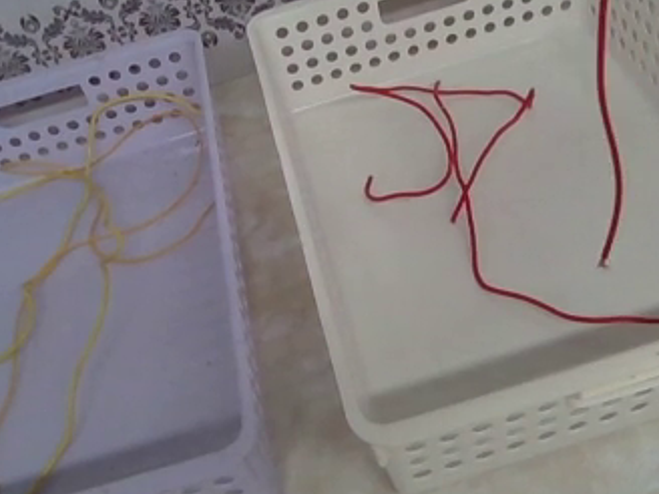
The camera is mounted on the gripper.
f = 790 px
Q: camera to point (171, 470) distance pls
A: around 332 millimetres
Q: Which of point (79, 432) and point (73, 29) is at the greater distance from the camera?
A: point (73, 29)
Q: Estimate how far from the lens point (59, 87) is.
A: around 552 millimetres
Q: Say whether point (5, 404) is located less than 200 millimetres from the camera that shot this.
A: no
Q: how about point (97, 7), is it farther than 350 millimetres from the camera
A: yes
Q: Give an estimate of the distance between point (97, 7) and point (5, 404).
A: around 288 millimetres
